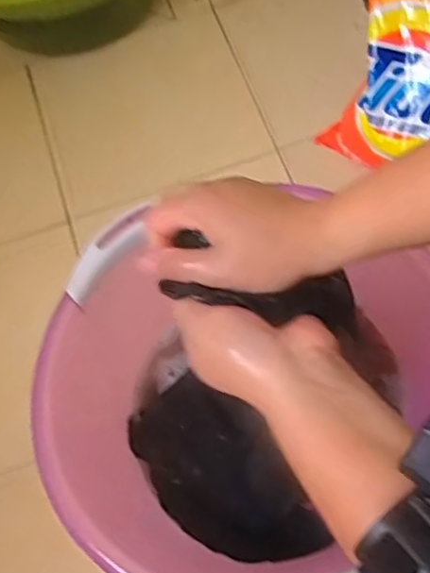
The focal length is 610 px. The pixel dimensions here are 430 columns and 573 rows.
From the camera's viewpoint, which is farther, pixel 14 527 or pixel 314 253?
pixel 14 527

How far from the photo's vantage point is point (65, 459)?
55.5 centimetres

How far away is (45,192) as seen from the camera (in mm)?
941

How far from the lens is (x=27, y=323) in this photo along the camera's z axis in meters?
0.804

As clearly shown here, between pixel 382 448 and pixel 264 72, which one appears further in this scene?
pixel 264 72

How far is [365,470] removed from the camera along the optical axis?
29.4 cm

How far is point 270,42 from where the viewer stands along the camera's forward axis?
0.992 metres

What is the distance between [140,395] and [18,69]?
1.985ft

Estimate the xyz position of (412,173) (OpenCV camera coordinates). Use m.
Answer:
(0.110, -0.063, 0.329)

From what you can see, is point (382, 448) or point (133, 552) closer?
point (382, 448)

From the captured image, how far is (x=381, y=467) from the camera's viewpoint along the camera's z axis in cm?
29.3

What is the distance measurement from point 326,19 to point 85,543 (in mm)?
856

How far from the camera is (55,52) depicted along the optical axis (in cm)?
103.0

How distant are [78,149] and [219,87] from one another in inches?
9.33

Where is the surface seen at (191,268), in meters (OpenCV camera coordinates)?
(-0.012, -0.010, 0.372)

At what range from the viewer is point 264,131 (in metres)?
0.908

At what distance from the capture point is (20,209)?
942mm

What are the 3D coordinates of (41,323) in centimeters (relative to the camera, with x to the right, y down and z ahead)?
(-20.9, 4.7, 79.9)

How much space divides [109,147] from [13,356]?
0.355m

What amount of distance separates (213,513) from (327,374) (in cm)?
33.5

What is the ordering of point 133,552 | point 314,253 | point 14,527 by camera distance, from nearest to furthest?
point 314,253 < point 133,552 < point 14,527

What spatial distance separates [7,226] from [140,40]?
0.365 m

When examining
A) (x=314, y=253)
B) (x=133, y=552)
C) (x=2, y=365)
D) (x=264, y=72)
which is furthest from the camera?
(x=264, y=72)
